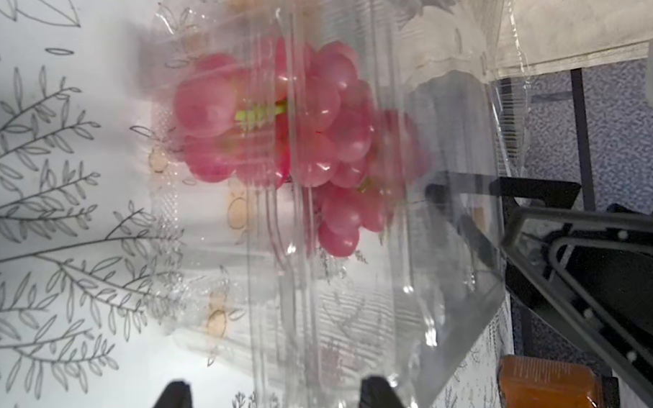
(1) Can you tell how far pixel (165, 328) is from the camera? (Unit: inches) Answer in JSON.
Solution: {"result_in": 5.9}
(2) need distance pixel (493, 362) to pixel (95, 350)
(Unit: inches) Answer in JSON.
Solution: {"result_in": 19.6}
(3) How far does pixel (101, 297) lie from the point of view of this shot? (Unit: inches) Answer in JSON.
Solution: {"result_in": 5.1}
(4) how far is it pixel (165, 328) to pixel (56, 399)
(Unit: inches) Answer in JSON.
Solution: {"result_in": 1.4}
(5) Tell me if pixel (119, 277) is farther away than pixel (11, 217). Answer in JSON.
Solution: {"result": true}
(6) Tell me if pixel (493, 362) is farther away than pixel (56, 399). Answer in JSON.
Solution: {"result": true}
